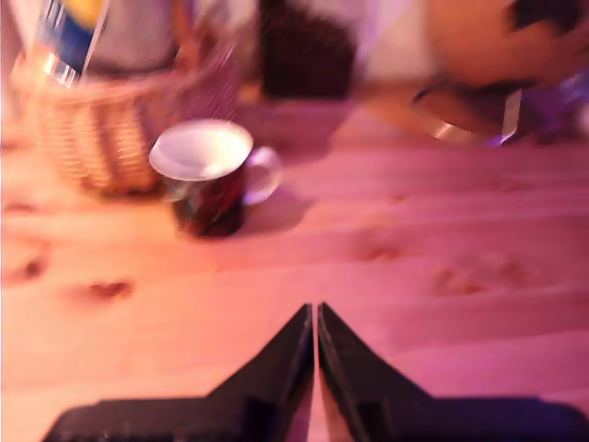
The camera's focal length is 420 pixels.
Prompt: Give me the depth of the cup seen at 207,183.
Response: 34.4 centimeters

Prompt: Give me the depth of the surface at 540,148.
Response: 56.8 centimeters

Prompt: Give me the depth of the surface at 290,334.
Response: 10.8 centimeters

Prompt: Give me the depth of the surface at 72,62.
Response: 34.6 centimeters

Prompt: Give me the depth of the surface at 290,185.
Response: 46.8 centimeters

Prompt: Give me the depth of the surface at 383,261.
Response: 38.7 centimeters

